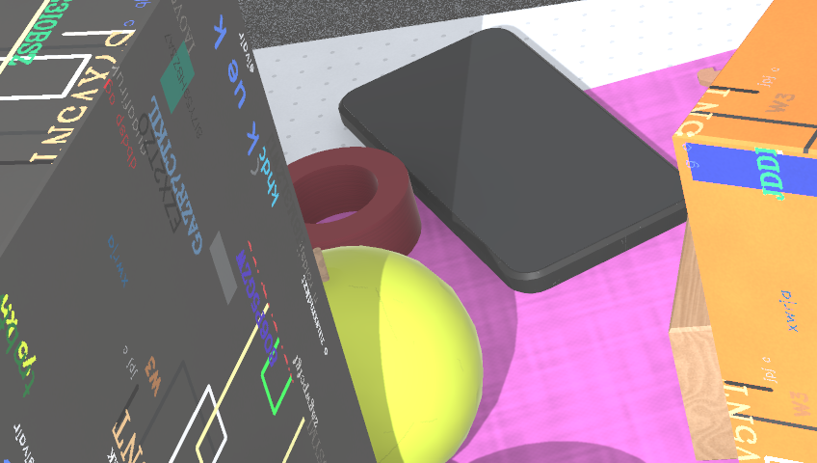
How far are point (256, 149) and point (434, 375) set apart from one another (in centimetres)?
12.6

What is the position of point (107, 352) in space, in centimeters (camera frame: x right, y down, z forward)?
(-6.4, 2.6, 60.7)

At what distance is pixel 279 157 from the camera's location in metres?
0.70

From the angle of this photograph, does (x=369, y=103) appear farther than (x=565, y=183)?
Yes

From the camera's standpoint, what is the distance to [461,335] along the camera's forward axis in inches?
31.36

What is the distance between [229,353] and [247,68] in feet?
0.22

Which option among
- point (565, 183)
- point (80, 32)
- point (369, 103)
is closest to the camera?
point (80, 32)

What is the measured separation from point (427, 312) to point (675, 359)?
70 millimetres

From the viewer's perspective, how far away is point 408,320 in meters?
0.79

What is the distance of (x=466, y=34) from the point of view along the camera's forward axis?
3.350 ft

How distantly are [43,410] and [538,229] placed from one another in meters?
0.34

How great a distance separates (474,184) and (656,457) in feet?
0.49

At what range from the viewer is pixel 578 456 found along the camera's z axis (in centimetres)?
81.6

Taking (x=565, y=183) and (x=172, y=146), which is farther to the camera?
(x=565, y=183)

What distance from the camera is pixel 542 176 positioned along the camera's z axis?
91.9 centimetres

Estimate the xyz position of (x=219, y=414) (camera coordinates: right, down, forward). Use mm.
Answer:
(-44, 42, 661)

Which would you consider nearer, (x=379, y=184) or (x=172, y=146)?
(x=172, y=146)

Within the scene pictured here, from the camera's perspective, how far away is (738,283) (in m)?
0.65

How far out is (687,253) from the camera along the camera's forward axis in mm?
801

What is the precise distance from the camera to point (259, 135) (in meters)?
0.69

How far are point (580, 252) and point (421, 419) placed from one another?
118mm

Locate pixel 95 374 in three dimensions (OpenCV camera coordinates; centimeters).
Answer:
(-6.6, 3.0, 60.2)

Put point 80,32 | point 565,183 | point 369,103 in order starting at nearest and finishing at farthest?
point 80,32 < point 565,183 < point 369,103
